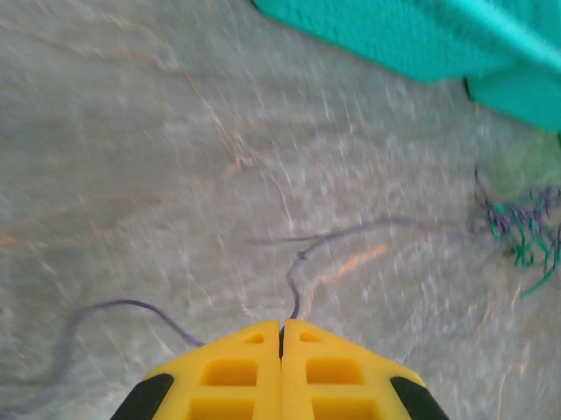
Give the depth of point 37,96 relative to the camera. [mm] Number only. 159
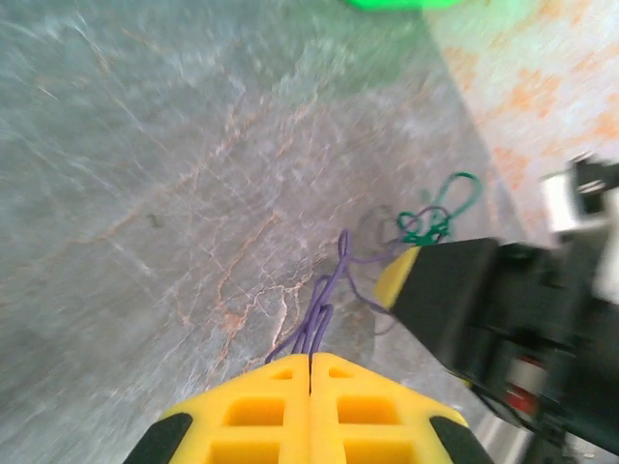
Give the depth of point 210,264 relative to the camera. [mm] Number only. 191
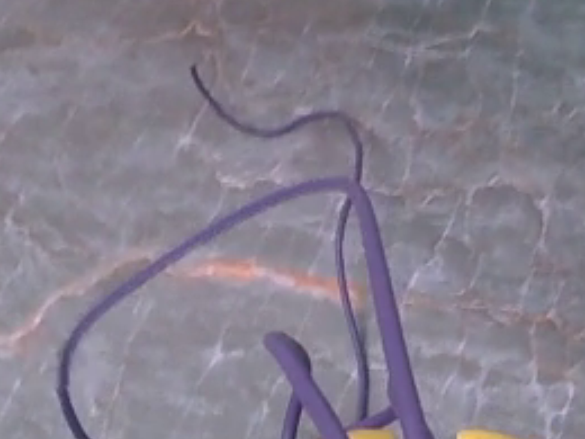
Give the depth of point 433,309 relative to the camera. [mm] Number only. 223
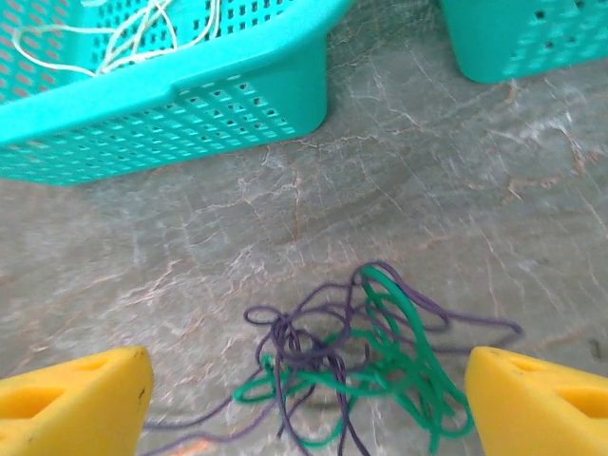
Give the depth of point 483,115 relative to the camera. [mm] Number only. 189
